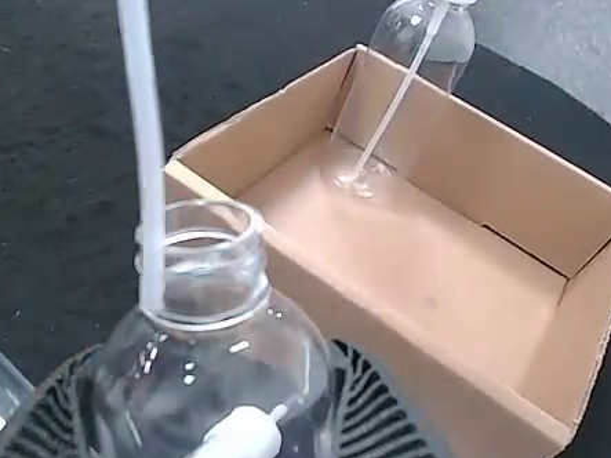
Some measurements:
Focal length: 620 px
**In terms of distance from the camera, does the open bottle at pixel (206, 399) exceed the spot at pixel (596, 290)? Return a boolean.**
false

**Going by depth from the camera, is the spot at pixel (62, 206) the nearer one relative to the spot at pixel (272, 42)? Return a boolean.**
true

**what depth is the spot at pixel (185, 14) at
In inches, please. Just the number.**
15

**Estimate the distance from the camera to the spot at pixel (491, 326). In inches, please. Just the number.**
11

